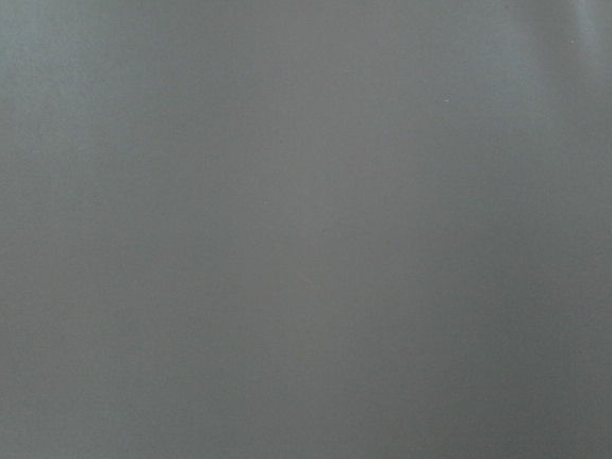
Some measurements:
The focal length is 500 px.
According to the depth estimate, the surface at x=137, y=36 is 17.0in from the camera.
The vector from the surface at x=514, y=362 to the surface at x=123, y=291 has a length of 12.2in.
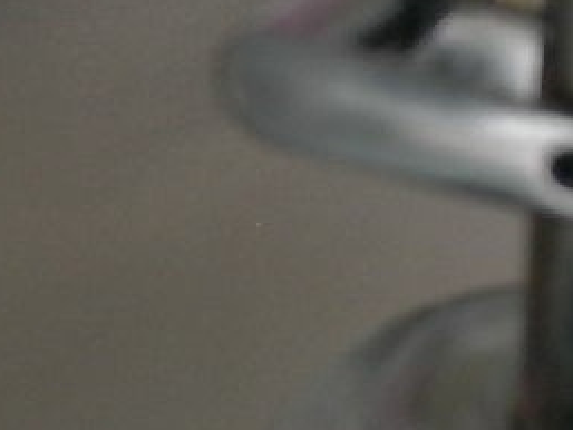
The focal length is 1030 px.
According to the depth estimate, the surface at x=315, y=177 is 12.7in from the camera.
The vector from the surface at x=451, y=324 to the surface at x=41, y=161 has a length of 5.2in.
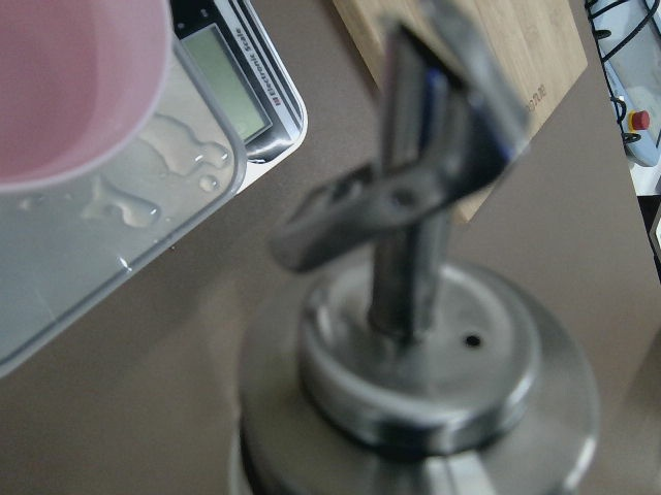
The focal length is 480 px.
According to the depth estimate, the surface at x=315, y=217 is 4.7in from the camera.
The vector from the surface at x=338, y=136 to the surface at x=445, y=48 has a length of 8.1in.
